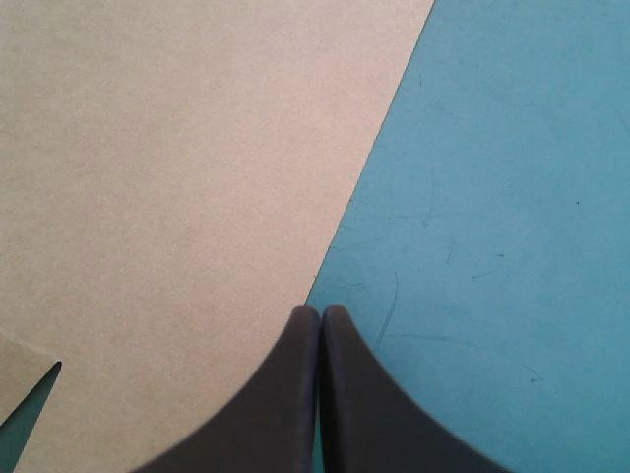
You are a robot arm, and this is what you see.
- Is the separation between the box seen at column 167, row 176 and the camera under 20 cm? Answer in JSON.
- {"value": false}
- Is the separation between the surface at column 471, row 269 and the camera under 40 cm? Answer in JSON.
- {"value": true}
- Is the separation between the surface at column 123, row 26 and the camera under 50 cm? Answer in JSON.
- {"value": true}
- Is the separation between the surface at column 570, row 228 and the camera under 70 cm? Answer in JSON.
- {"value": true}
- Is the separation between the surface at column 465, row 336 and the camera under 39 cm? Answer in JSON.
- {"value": true}
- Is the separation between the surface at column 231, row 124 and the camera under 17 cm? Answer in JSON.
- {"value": false}
